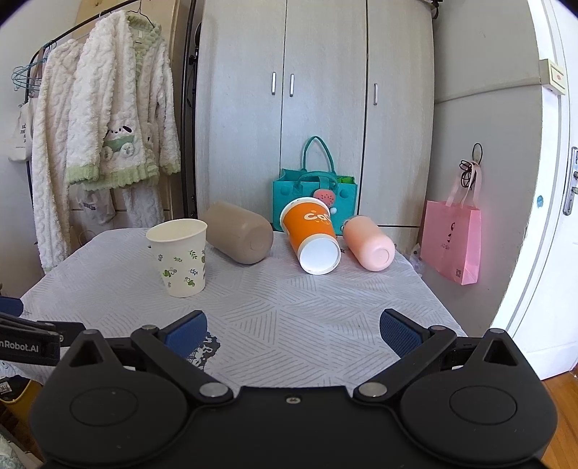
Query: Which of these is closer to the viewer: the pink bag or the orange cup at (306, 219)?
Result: the orange cup
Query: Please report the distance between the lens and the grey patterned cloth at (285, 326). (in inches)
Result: 10.6 inches
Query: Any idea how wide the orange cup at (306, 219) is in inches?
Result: 2.5 inches
